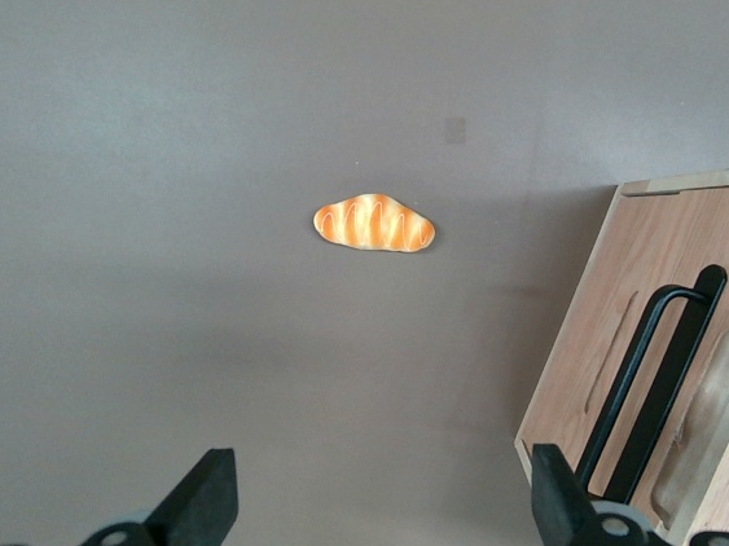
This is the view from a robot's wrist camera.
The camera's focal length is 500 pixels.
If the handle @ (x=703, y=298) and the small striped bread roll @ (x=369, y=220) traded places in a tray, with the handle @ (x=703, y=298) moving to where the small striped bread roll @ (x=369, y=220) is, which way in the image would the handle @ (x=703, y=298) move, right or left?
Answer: Left.
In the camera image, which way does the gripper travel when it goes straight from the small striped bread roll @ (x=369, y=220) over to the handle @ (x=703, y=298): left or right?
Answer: Right.
